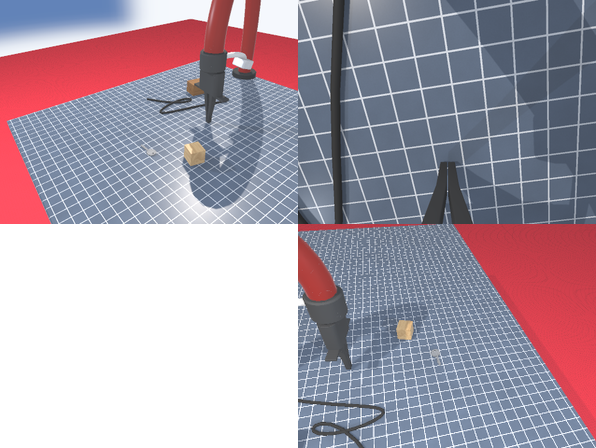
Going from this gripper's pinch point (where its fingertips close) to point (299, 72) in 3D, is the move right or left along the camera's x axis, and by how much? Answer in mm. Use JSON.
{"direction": "left", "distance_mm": 113}

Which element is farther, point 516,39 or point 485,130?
point 485,130

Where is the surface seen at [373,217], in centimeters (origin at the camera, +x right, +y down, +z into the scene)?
(-7.0, 10.1, 18.9)

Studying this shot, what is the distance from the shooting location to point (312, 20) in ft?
0.454

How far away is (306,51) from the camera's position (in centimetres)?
14.4

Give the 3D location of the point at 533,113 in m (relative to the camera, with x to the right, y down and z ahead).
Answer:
(0.069, 0.001, 0.156)

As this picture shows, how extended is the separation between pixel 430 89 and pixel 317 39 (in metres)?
0.089

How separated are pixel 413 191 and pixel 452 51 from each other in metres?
0.127

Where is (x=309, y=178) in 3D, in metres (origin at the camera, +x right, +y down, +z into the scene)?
(-0.124, 0.060, 0.177)

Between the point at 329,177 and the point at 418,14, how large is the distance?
0.515 ft

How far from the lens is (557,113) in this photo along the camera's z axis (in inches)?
6.12

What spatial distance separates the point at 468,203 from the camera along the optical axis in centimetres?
18.2

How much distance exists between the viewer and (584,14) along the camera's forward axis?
0.134 m

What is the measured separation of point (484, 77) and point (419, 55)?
0.051 metres

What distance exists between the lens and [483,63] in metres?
0.145

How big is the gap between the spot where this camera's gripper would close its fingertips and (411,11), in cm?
12.3

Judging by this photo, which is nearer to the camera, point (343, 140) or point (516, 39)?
point (516, 39)

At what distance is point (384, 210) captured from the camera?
18.6cm

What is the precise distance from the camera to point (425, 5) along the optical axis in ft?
0.441

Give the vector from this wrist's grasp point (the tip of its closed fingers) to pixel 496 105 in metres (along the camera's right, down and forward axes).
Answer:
(0.039, -0.052, -0.012)

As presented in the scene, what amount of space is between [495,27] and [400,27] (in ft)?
0.218

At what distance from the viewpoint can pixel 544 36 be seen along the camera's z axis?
139 mm

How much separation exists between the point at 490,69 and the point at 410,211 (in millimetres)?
148
